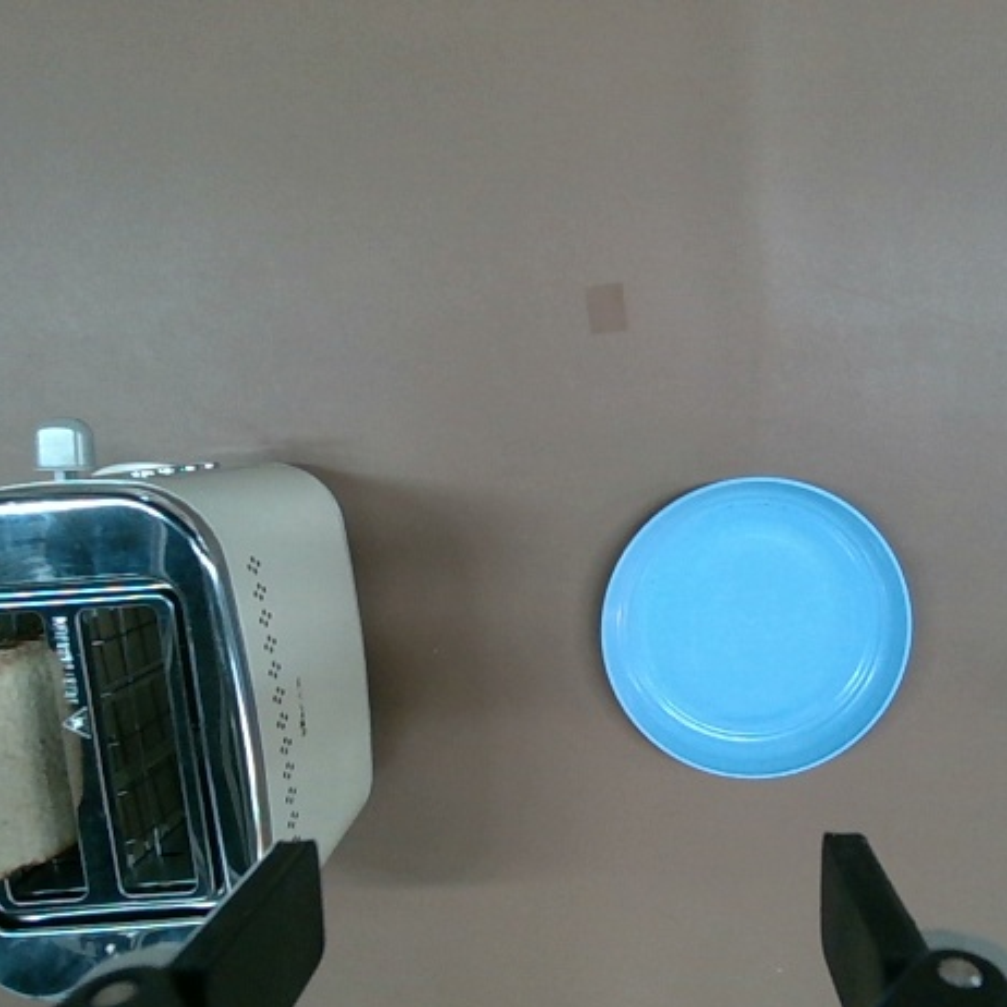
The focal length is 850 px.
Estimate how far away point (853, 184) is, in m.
0.524
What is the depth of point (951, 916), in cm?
59.6
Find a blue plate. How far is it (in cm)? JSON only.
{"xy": [757, 637], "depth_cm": 55.9}
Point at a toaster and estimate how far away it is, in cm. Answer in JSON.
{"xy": [190, 593], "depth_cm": 37.5}
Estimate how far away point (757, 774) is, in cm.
55.9
